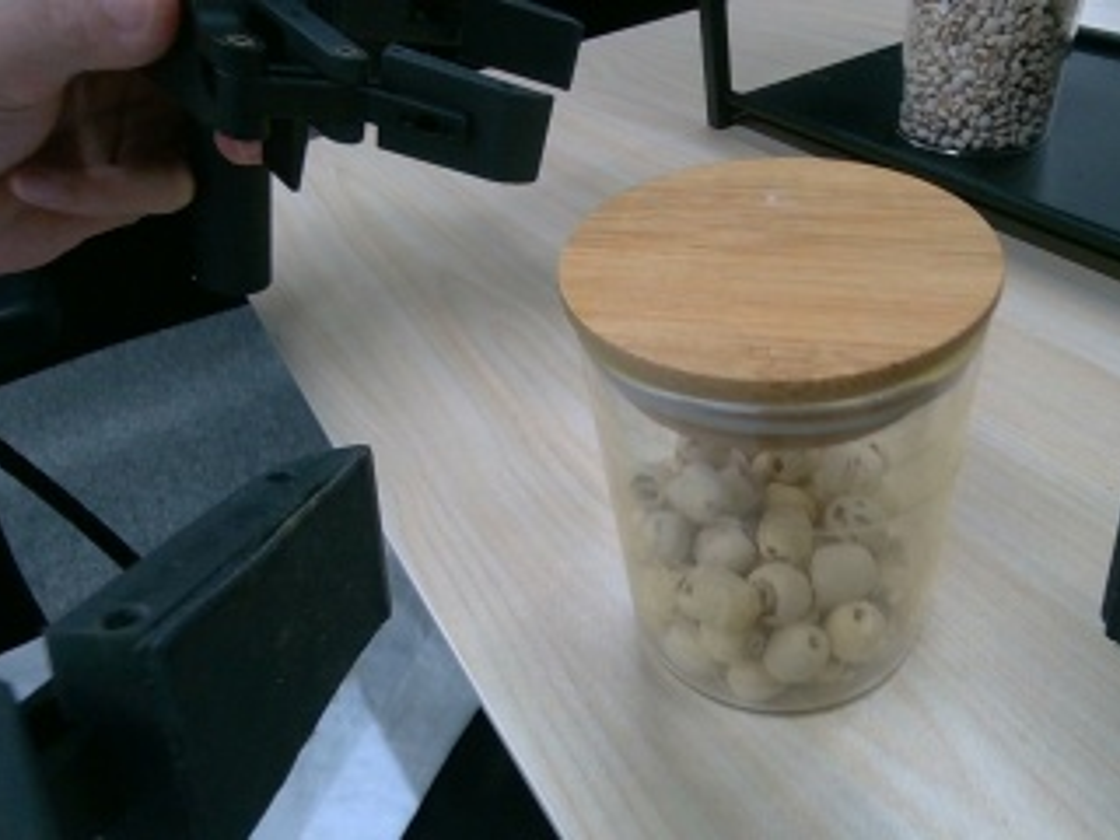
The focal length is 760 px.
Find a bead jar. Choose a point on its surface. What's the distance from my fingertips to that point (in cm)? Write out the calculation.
Where the fingertips would meet: at (731, 464), depth ≈ 11.2 cm
Bead jar: at (782, 281), depth ≈ 12.1 cm
Ahead = object depth - fingertip depth = 12.1 - 11.2 = 0.9 cm
Right of the fingertips ≈ 0.9 cm
Down from the fingertips ≈ -2.8 cm
Straight-line distance = sqrt(ahead^2 + right^2 + down^2) = sqrt(0.9^2 + 0.9^2 + (-2.8)^2) = 3.1 cm
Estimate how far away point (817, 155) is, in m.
0.358
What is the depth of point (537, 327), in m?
0.272
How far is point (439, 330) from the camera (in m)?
0.276
